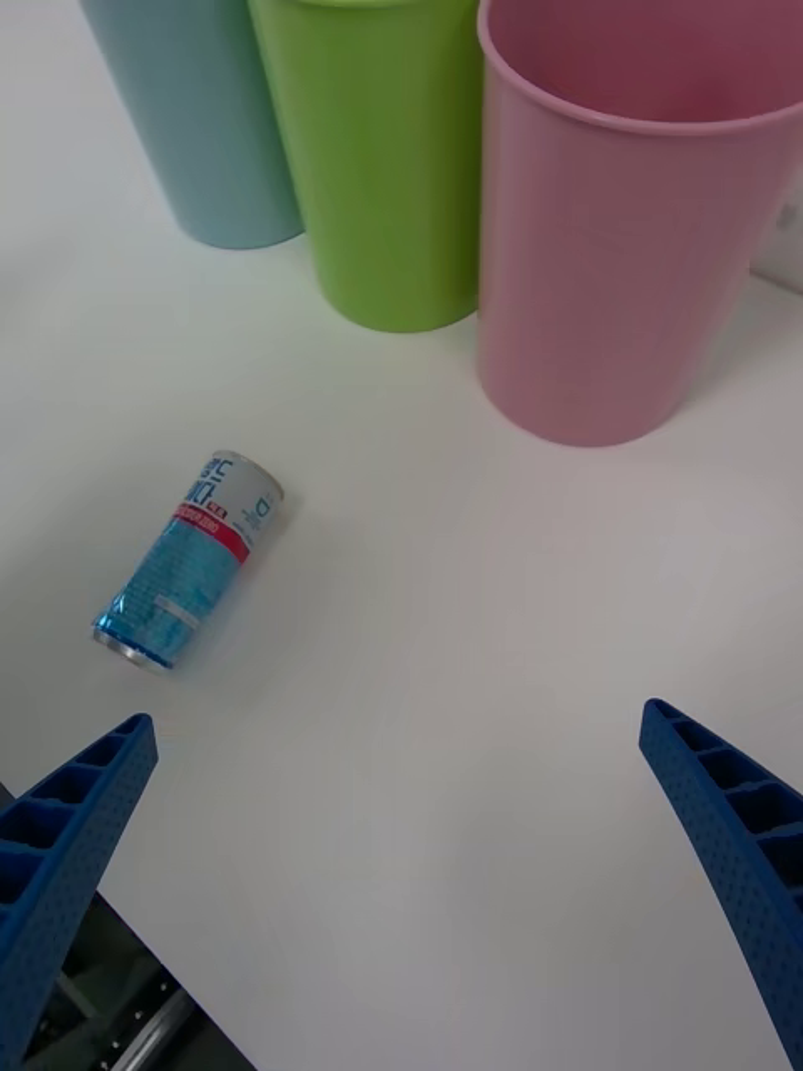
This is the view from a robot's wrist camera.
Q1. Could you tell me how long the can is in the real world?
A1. 0.131 m

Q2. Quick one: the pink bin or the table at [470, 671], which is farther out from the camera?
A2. the table

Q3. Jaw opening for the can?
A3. 0.051 m

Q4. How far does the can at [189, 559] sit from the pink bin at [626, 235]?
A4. 0.275 m

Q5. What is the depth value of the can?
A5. 0.370 m

